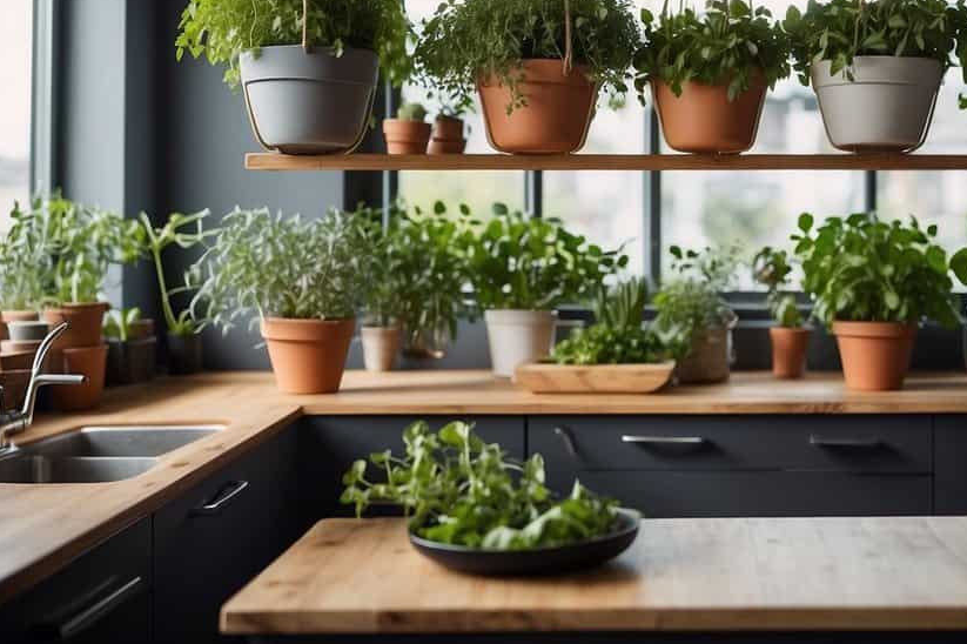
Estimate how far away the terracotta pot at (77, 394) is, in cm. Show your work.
Opposite edges: (78, 346), (78, 411)
Actual size: about 17.4 cm
Size in the image = 411 - 346 = 65 px
Focal length: about 1230 px
Depth = focal length * actual size / size in the image = 1230 * 17.4 / 65 = 329.3 cm
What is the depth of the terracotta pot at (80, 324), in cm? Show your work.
Opposite edges: (44, 311), (107, 311)
Actual size: about 17.1 cm
Size in the image = 107 - 44 = 63 px
Depth = focal length * actual size / size in the image = 1230 * 17.1 / 63 = 333.9 cm
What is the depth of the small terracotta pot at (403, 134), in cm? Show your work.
Opposite edges: (382, 134), (430, 134)
Actual size: about 12.5 cm
Size in the image = 430 - 382 = 48 px
Depth = focal length * actual size / size in the image = 1230 * 12.5 / 48 = 320.3 cm
